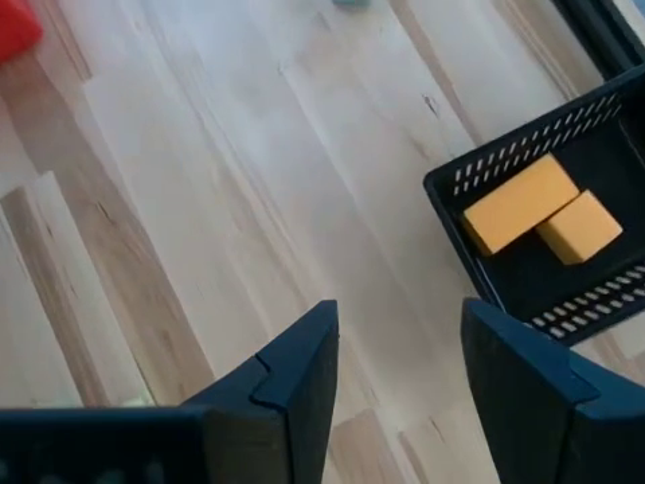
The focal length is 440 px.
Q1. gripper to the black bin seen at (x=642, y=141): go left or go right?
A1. Right.

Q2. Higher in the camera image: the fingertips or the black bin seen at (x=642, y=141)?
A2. The black bin seen at (x=642, y=141).

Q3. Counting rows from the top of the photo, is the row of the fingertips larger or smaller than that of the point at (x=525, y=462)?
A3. Smaller.

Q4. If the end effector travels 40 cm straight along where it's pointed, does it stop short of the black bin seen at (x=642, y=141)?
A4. Nope.

